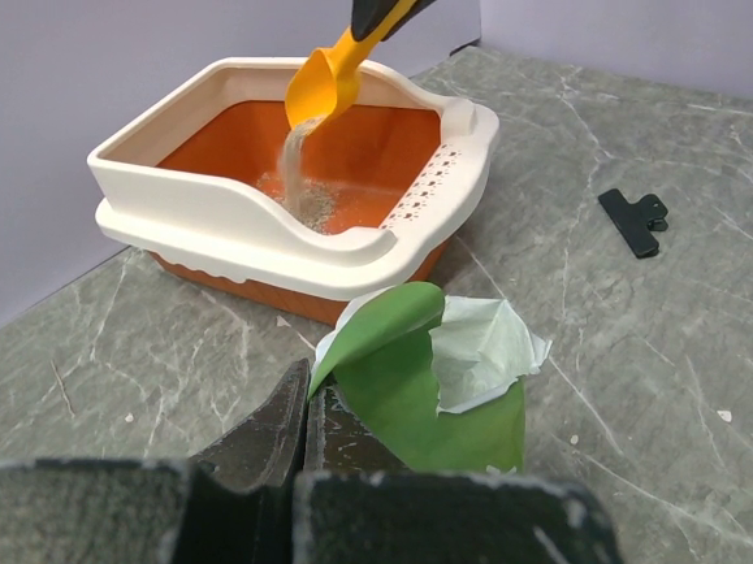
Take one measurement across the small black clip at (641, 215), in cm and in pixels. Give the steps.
Actual size ≈ 4.9 cm
Opposite edges: (619, 231), (661, 202)
Size in the image = √((661 - 619)² + (231 - 202)²) = 51 px
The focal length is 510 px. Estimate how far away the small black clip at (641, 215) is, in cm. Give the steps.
Depth = focal length × actual size / size in the image = 510 × 4.9 / 51 = 49.0 cm
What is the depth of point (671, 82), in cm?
69.1
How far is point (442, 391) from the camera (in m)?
0.194
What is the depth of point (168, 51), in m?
0.622
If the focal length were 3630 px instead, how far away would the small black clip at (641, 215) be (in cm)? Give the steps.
Depth = focal length × actual size / size in the image = 3630 × 4.9 / 51 = 348.8 cm
